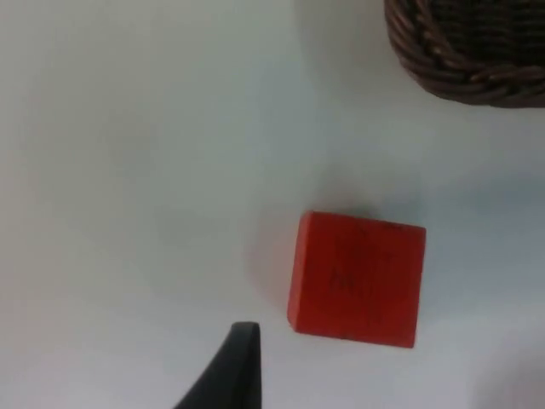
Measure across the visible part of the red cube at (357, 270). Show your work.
Real span: about 4.9 cm
Endpoints: (348, 339), (365, 218)
Span in pixels = sqrt((365 - 348)^2 + (339 - 218)^2) = 122 px
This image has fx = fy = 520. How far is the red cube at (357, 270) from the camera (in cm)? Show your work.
Depth = focal length * real span / span in pixels = 520 * 4.9 / 122 = 20.9 cm
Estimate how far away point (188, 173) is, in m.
0.258
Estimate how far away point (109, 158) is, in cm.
25.7
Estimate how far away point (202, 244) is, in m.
0.256
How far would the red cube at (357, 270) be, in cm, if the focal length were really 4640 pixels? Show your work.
Depth = focal length * real span / span in pixels = 4640 * 4.9 / 122 = 186.4 cm
